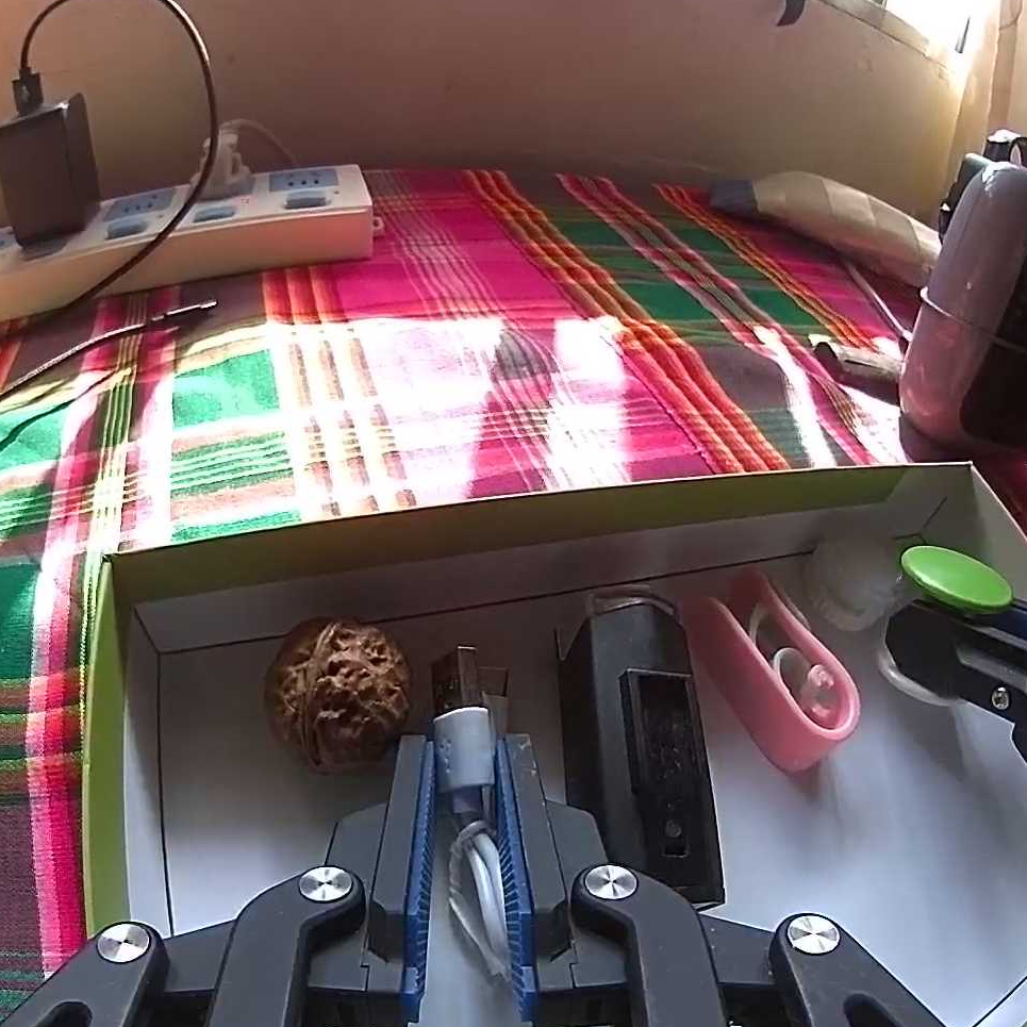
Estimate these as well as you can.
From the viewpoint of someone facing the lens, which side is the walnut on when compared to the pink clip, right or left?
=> right
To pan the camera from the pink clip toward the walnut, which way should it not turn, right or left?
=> right
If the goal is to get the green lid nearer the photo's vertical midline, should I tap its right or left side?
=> right
